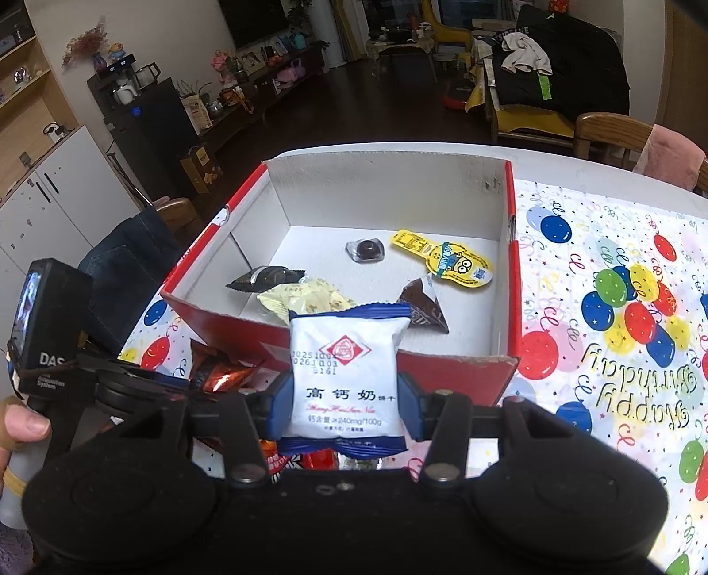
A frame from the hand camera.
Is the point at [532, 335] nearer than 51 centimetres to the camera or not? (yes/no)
yes
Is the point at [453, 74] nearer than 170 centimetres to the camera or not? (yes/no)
no
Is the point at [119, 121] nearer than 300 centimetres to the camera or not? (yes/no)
yes
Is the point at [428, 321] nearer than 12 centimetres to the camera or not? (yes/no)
no
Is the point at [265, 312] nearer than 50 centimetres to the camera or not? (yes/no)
yes
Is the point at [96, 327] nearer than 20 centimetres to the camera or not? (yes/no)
no
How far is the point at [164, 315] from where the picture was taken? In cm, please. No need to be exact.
40
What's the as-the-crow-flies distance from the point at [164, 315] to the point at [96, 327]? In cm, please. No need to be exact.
23
